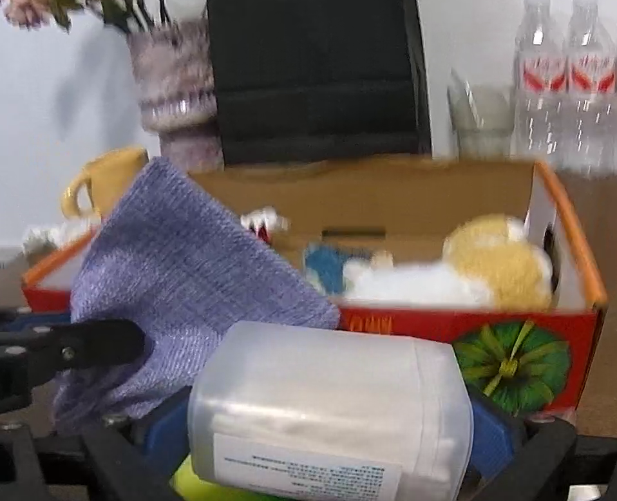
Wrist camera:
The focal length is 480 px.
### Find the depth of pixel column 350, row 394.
around 11.0cm

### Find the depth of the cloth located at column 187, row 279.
around 18.8cm

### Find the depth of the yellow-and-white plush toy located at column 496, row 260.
around 24.2cm

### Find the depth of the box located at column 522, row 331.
around 18.1cm

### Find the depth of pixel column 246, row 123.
around 58.9cm

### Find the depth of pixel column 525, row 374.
around 19.0cm

